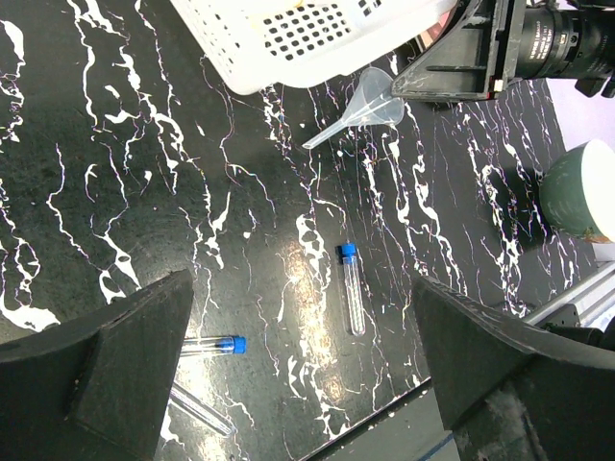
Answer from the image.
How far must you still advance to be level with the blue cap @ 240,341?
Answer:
4.3 cm
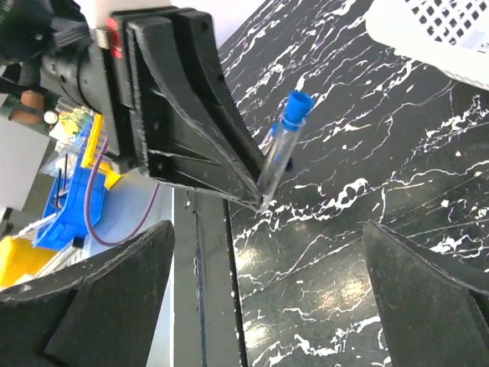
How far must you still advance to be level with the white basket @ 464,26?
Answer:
24.0 cm
